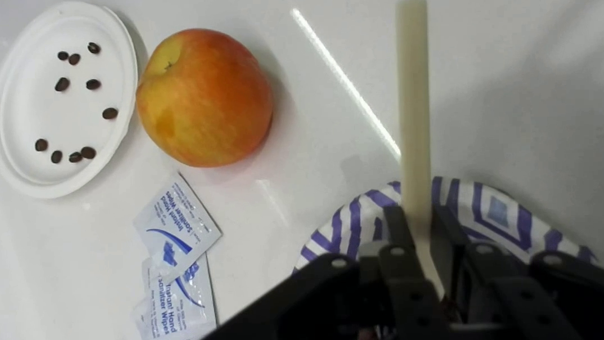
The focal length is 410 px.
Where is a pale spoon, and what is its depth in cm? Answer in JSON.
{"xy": [413, 82], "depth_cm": 14.7}
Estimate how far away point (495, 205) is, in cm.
17.9
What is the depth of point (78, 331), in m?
0.299
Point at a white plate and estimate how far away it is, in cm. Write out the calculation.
Position in the image: (16, 110)
Opposite edges: (41, 198), (84, 3)
Size in pixels = sqrt((84 - 41)^2 + (198 - 3)^2) = 200 px
Physical size: about 15.8 cm
Depth = focal length * physical size / size in pixels = 410 * 15.8 / 200 = 32.4 cm
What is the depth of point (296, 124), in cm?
25.8
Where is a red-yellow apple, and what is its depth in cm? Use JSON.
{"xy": [207, 99], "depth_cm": 21.3}
